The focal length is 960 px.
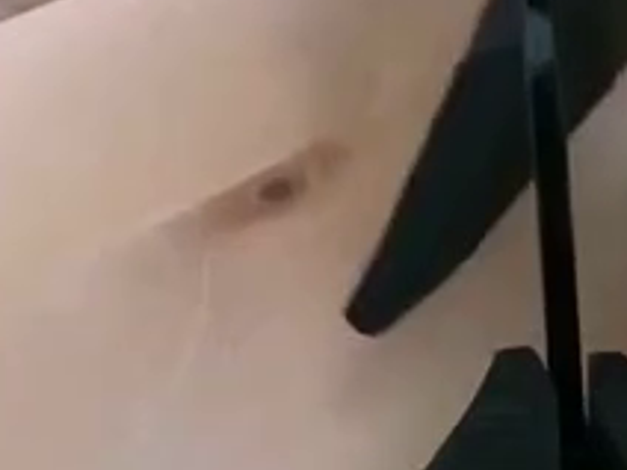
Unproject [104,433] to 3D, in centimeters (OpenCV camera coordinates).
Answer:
(-2.7, 2.7, 13.7)

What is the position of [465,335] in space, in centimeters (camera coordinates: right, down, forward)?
(2.4, 1.6, 14.6)

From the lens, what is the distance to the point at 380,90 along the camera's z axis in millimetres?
168

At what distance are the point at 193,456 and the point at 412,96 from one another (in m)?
0.071

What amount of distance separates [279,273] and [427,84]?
4.5cm

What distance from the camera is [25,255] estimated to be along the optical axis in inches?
5.86

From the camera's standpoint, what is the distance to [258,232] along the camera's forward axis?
0.153m

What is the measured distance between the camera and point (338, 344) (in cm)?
14.5

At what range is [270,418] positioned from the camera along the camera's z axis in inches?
5.46

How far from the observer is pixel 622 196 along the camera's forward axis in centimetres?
16.0

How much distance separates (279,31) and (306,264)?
1.82 inches

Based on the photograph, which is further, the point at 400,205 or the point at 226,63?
the point at 226,63

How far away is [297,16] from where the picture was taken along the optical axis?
0.571 ft

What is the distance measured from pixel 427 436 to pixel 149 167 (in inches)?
2.39

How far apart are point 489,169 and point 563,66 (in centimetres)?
1.8

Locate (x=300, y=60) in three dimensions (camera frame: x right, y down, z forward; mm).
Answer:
(-2, -30, 169)

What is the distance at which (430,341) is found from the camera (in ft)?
0.478

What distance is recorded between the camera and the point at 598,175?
0.162 m
